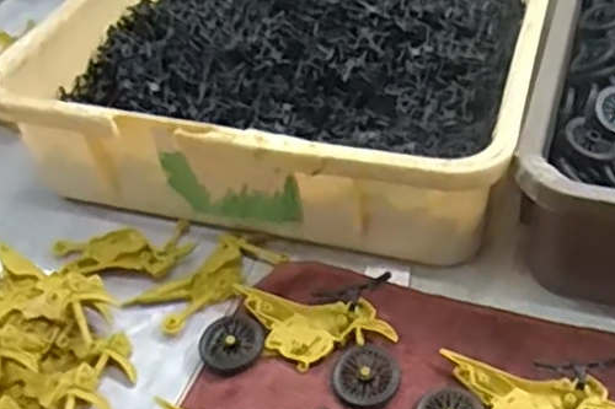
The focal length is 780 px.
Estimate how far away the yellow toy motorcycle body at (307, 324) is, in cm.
46.4
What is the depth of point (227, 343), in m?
0.463
